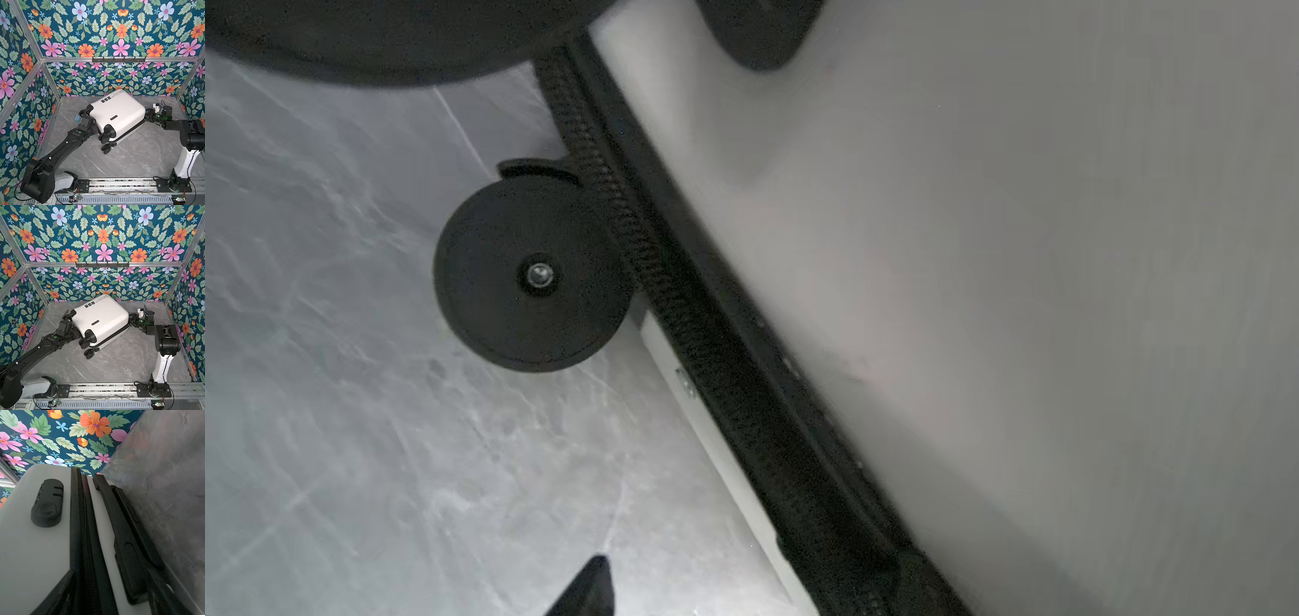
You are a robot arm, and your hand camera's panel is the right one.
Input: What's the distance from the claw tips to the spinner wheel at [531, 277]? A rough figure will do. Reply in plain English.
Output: The distance from the fingertips to the spinner wheel at [531, 277] is 0.12 metres.
